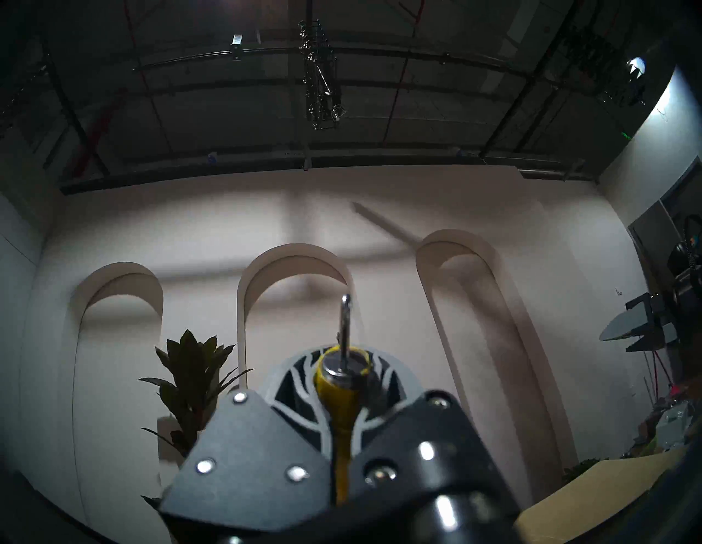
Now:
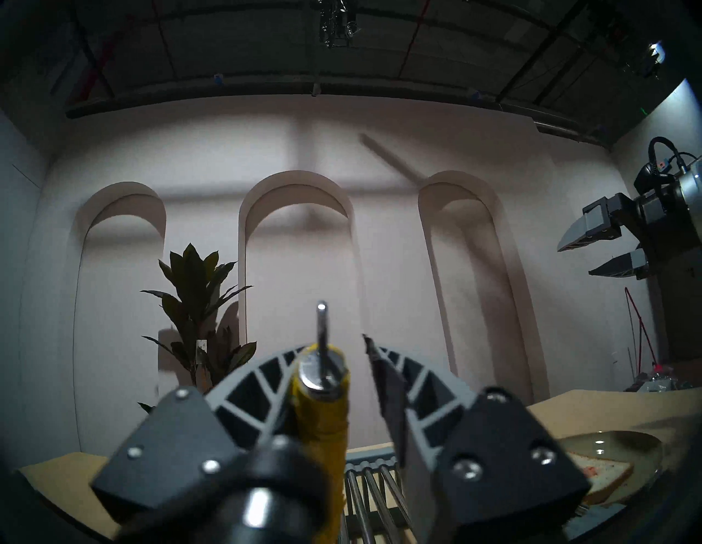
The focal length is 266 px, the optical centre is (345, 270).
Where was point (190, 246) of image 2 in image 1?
[187, 332]
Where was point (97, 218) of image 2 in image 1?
[94, 298]
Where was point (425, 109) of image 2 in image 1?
[412, 172]
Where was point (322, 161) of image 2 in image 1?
[318, 232]
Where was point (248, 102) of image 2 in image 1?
[243, 179]
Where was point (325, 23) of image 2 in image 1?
[311, 105]
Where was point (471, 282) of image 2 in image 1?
[480, 339]
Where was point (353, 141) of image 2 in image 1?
[346, 210]
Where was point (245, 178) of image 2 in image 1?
[242, 255]
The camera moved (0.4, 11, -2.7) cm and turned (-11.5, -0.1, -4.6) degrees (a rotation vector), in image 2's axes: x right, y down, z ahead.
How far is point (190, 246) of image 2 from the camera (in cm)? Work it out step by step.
Match in image 1: (187, 332)
Lens distortion: too large to triangulate
Depth ≈ 130.8 cm
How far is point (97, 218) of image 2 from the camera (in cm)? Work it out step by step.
Match in image 1: (94, 298)
Lens distortion: too large to triangulate
Depth ≈ 179.4 cm
